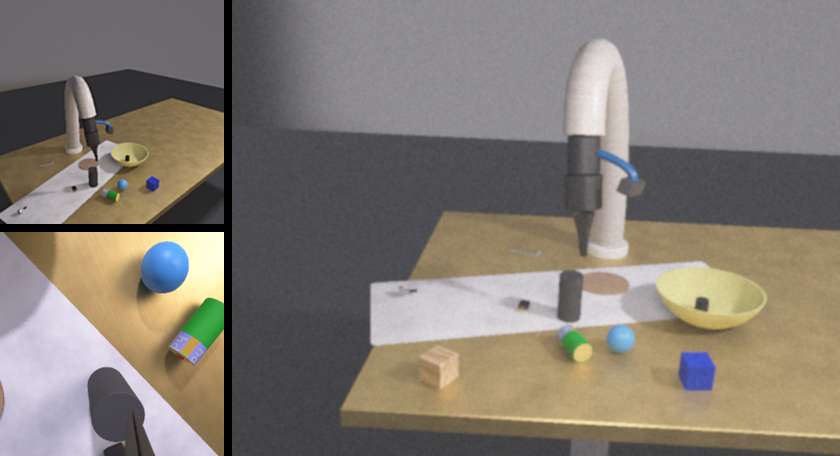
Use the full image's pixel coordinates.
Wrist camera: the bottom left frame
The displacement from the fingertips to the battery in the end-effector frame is seven centimetres to the right, three centimetres up and ten centimetres forward.
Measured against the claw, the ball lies right.
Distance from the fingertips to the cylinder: four centimetres.
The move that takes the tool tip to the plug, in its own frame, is one centimetre to the left, eleven centimetres down and nine centimetres forward.
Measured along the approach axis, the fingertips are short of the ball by nine centimetres.
